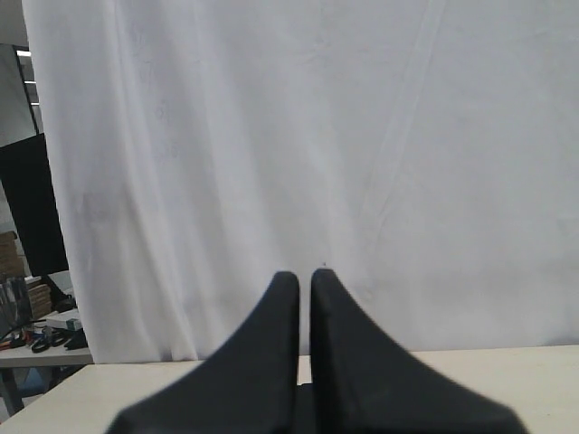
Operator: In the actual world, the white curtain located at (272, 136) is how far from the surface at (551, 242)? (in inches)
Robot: around 16.9 in
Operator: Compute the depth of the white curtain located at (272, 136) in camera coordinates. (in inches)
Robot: around 27.5 in
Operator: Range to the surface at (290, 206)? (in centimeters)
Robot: around 71.5 cm
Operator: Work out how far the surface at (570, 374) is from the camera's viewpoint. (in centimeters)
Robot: around 57.4 cm
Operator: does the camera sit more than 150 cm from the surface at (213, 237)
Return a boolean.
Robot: false
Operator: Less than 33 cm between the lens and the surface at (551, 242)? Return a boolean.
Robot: false
